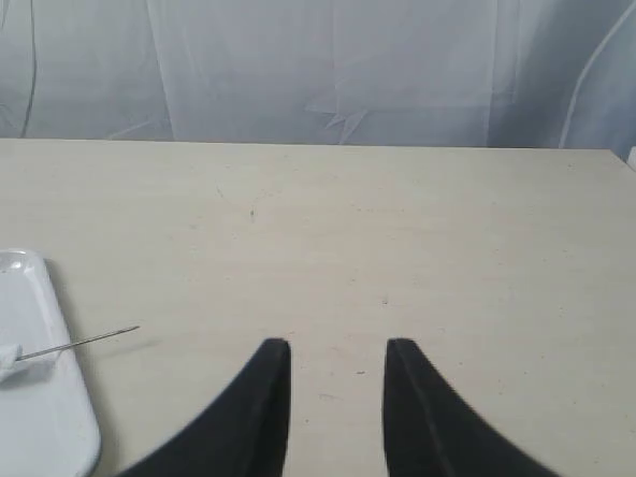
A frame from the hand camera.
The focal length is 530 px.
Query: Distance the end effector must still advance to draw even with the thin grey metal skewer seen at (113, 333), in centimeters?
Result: 23.7 centimeters
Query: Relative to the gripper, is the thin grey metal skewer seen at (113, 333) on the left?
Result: Yes
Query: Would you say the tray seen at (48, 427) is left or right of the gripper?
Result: Left
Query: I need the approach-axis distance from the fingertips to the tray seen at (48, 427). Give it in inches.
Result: 6.2 inches
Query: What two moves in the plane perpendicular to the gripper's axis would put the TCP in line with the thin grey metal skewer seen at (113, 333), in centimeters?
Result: Left by 16.2 centimeters and down by 12.9 centimeters
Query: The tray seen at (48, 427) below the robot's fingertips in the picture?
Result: Yes
